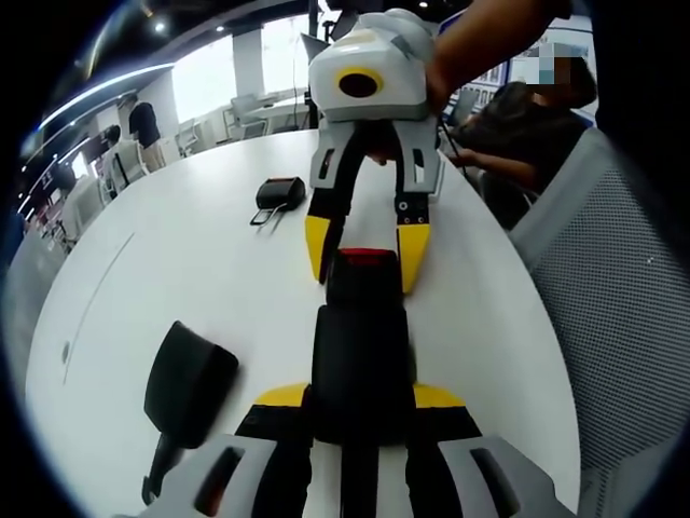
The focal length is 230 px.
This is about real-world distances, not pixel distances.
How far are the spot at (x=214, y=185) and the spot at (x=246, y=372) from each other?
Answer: 34.0 cm
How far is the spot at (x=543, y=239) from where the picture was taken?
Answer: 18.2 cm
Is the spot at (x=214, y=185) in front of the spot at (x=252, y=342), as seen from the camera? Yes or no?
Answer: No
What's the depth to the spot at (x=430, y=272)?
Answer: 17.8 cm
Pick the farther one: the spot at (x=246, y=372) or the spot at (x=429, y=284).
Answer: The spot at (x=429, y=284)
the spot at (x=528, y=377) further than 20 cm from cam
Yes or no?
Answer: No
